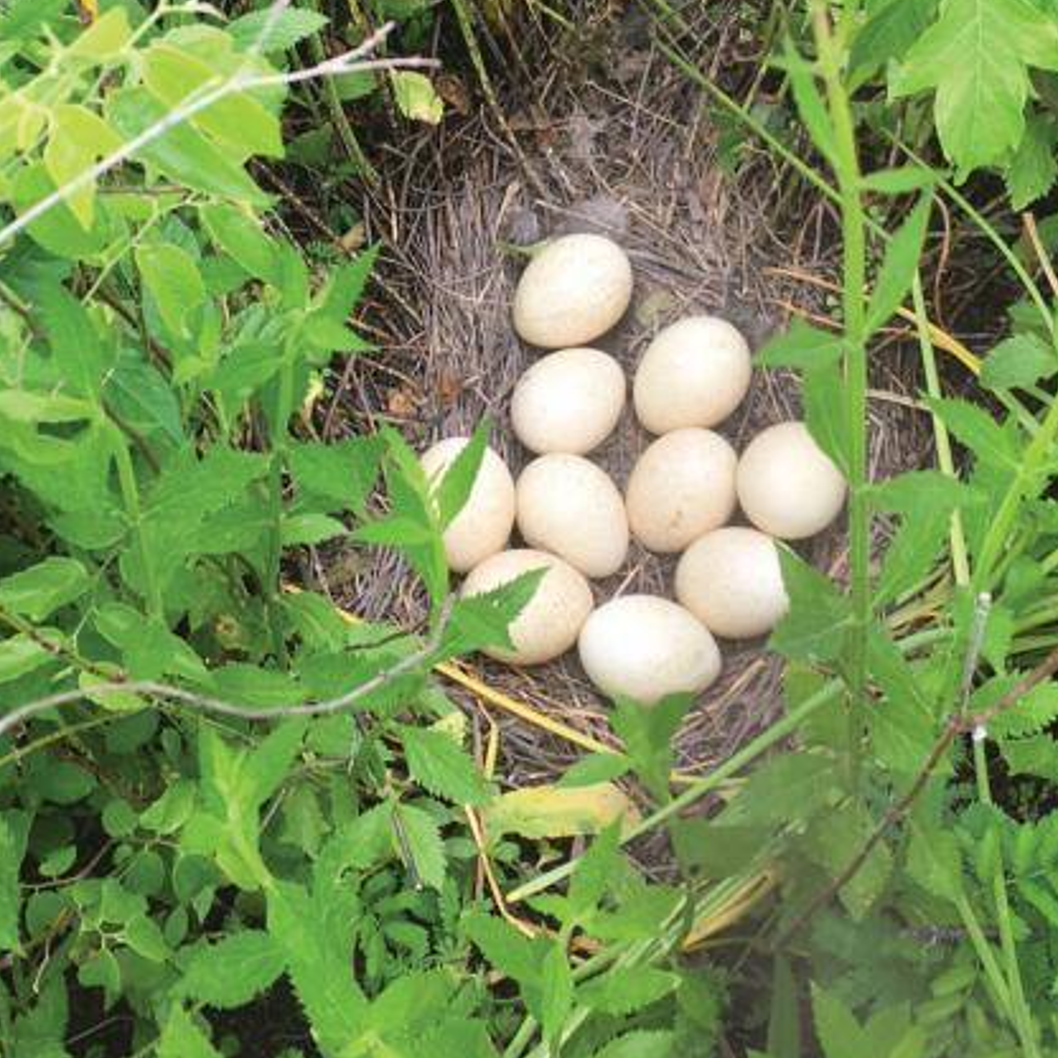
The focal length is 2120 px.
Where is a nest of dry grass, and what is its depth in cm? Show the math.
Location: (677, 253)
Edges: (578, 756), (609, 8)
Apparent size = √((609 - 578)² + (756 - 8)²) = 749 px
True size ≈ 36.1 cm
Distance from the camera = focal length × true size / apparent size = 2120 × 36.1 / 749 = 102.2 cm
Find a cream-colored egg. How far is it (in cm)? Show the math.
Location: (647, 649)
Edges: (581, 639), (721, 662)
Apparent size = √((721 - 581)² + (662 - 639)²) = 142 px
True size ≈ 6.1 cm
Distance from the camera = focal length × true size / apparent size = 2120 × 6.1 / 142 = 91.1 cm
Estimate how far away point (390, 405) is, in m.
0.99
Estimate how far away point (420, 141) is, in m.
1.02
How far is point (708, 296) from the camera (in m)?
1.03
